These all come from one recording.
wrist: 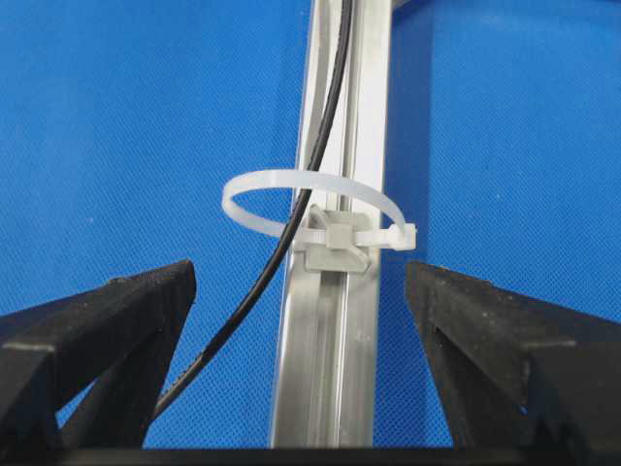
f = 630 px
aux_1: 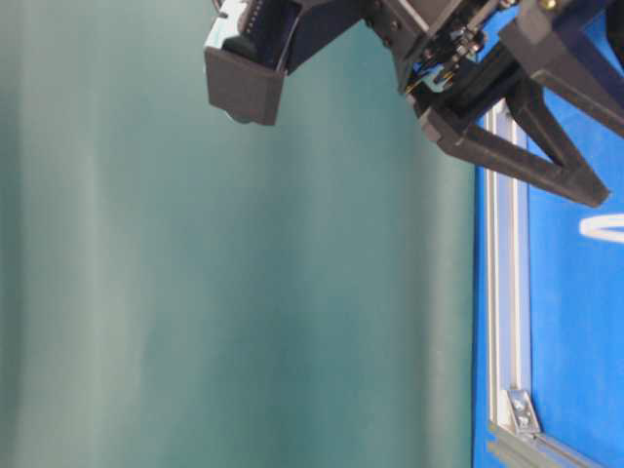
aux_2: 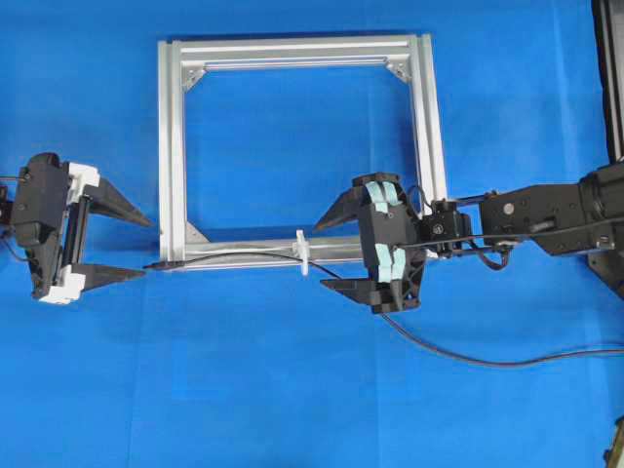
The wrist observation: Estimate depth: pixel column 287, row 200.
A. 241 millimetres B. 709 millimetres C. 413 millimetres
A
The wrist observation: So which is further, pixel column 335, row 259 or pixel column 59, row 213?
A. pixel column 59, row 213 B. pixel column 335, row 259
A
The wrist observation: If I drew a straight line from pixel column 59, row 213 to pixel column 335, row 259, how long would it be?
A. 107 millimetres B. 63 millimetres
A
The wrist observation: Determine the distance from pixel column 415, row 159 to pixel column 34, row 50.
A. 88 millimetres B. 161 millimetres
B
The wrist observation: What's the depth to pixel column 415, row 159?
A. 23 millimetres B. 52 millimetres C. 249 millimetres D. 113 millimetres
C
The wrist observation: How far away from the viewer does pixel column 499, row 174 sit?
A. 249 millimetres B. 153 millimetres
A
